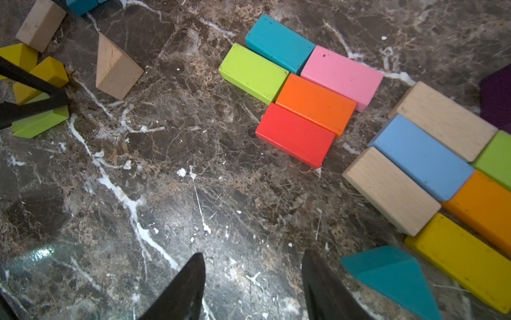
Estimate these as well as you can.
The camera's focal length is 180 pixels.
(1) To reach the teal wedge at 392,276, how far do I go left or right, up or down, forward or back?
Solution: right 0.086 m, then down 0.024 m, then forward 0.007 m
